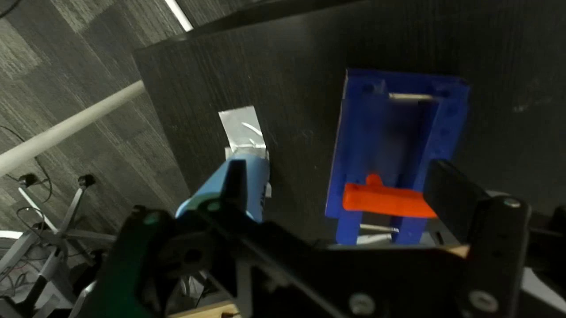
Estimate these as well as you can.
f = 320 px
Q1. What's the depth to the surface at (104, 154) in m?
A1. 1.728

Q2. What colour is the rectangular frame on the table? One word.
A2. Blue

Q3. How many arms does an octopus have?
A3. An octopus has eight arms.

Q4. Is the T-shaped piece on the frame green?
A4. No, the T-shaped piece is orange-red.

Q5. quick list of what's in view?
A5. Frame with a T-shaped piece, light blue object, dark tabletop, gripper, chair base, pale pole, wood-look floor

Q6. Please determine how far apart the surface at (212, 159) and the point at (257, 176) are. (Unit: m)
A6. 0.121

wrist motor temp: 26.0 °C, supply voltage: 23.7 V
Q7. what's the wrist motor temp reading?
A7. The wrist motor temperature reads 26.0 °C.

